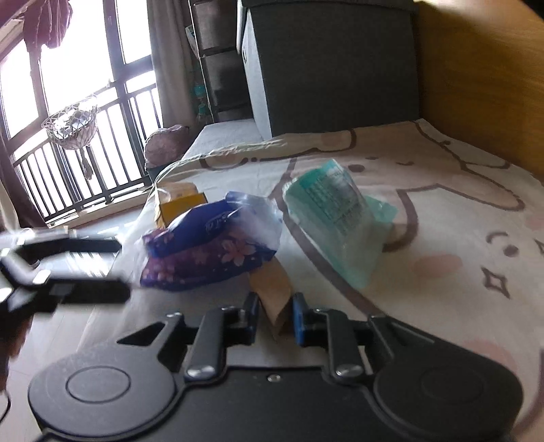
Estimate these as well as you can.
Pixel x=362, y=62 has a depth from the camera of 39 cm.
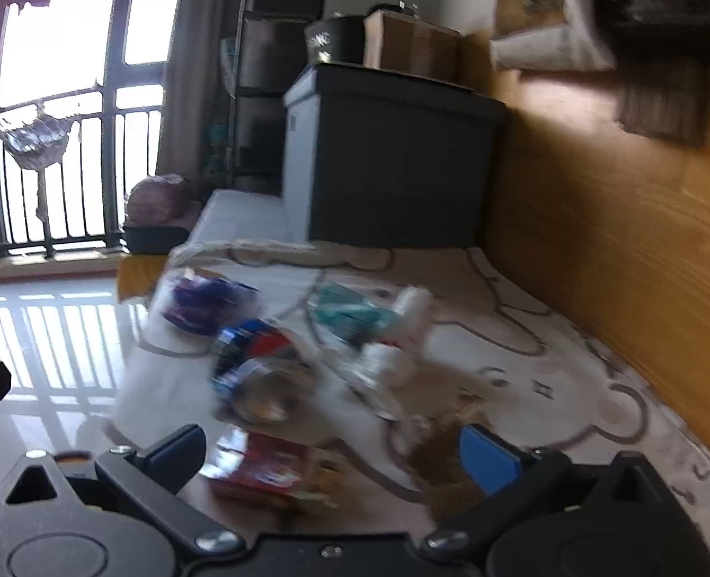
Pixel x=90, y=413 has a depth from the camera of 95 cm.
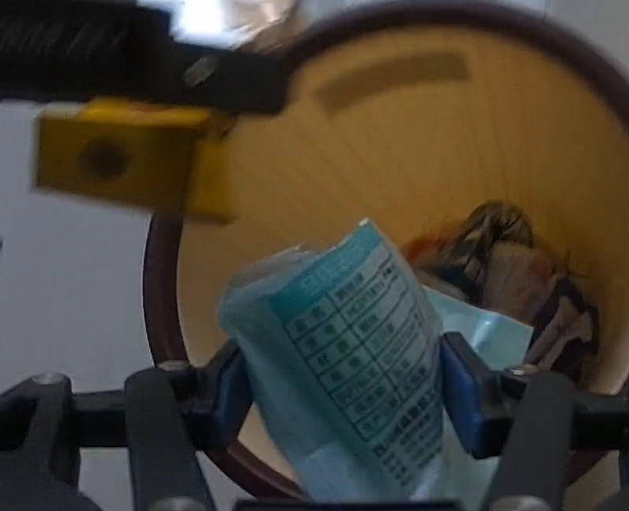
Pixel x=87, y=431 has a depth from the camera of 10 cm.
